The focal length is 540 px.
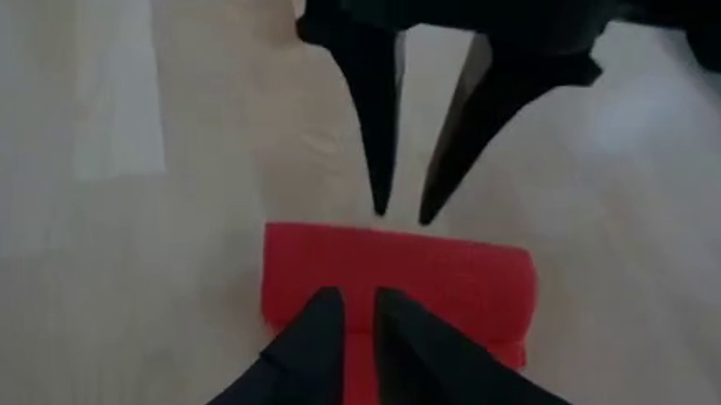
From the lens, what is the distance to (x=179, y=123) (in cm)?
27.2

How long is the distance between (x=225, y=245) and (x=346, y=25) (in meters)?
0.122

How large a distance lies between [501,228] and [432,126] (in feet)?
0.225

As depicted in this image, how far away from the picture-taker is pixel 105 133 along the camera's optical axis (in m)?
0.260

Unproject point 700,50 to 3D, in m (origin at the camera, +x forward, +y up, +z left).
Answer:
(0.142, 0.038, -0.083)

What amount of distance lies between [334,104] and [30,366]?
19.3 cm

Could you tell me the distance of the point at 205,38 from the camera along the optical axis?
0.309m

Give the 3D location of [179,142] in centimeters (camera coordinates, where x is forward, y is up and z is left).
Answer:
(26.4, 3.0, 9.2)

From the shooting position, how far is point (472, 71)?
17.7 centimetres

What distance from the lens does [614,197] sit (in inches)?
11.63

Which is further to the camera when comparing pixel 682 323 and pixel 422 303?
pixel 682 323

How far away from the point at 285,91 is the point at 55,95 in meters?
0.122

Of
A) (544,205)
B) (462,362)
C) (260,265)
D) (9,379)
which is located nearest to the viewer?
(462,362)

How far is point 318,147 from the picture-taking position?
0.914ft

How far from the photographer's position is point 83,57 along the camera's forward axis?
286mm

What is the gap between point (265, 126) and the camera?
0.280m

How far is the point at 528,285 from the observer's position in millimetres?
217

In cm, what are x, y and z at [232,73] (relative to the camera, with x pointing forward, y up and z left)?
(29.8, 7.2, 7.2)

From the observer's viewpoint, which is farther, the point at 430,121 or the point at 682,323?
the point at 430,121

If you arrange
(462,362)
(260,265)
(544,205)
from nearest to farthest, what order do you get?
(462,362)
(260,265)
(544,205)

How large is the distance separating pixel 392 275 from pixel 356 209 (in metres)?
0.060

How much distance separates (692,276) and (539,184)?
82mm

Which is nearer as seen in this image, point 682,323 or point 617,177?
point 682,323
